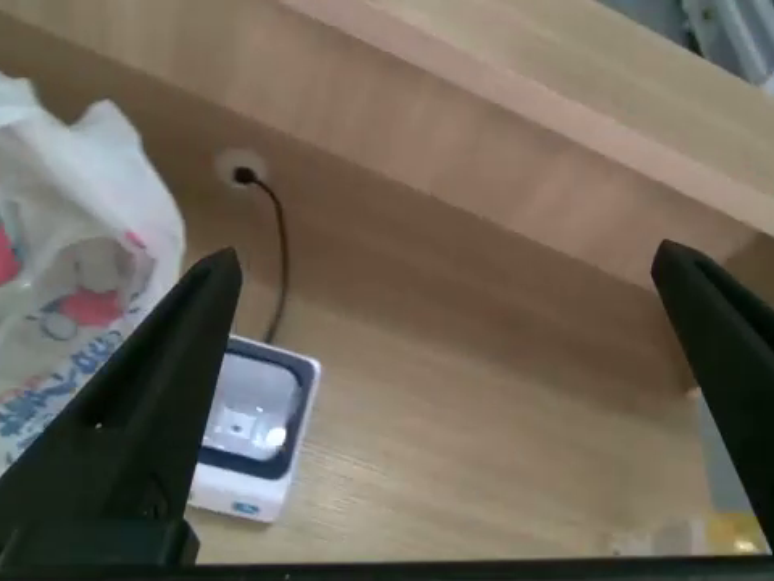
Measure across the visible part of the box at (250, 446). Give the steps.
Real span ≈ 12.4 cm
Endpoints: (233, 513), (277, 349)
Apparent span = sqrt((277 - 233)^2 + (513 - 349)^2) = 170 px
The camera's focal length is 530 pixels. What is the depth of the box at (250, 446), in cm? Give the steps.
Depth = focal length * real span / apparent span = 530 * 12.4 / 170 = 38.7 cm
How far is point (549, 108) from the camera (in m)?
0.36
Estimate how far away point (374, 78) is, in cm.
50.5
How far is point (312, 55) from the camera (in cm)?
49.5
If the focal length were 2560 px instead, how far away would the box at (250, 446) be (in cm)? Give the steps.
Depth = focal length * real span / apparent span = 2560 * 12.4 / 170 = 186.7 cm
